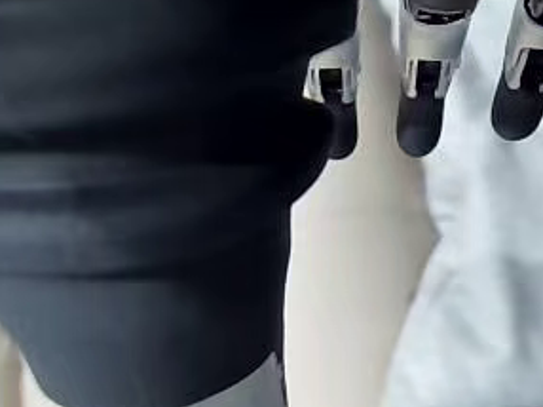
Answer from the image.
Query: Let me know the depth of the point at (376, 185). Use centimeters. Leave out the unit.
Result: 42.3
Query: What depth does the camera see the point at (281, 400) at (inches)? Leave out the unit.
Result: 3.0
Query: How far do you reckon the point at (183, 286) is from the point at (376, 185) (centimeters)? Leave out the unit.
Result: 37.2
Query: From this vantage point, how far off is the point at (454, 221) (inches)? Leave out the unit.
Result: 15.3
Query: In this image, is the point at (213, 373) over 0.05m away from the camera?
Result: yes
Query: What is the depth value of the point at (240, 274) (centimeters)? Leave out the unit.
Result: 6.5
